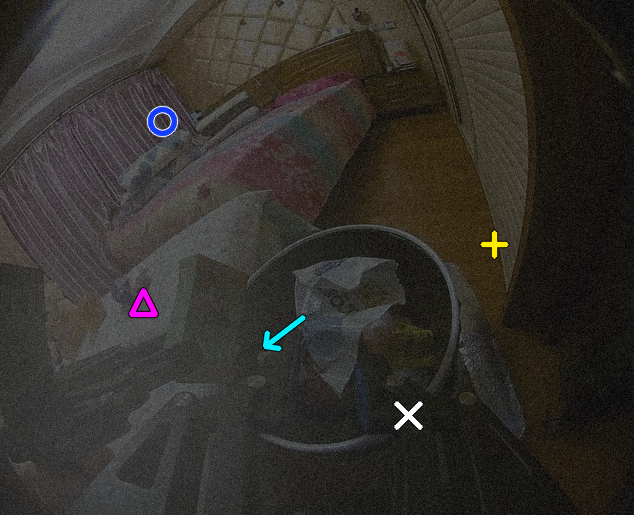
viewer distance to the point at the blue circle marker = 210.9 centimeters.
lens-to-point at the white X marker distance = 5.9 centimeters.
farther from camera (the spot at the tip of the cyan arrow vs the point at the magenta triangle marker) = The point at the magenta triangle marker.
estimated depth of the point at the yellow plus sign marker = 65.8 centimeters.
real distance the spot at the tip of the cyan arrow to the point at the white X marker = 19.3 centimeters.
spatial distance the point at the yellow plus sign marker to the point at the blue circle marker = 341.6 centimeters.
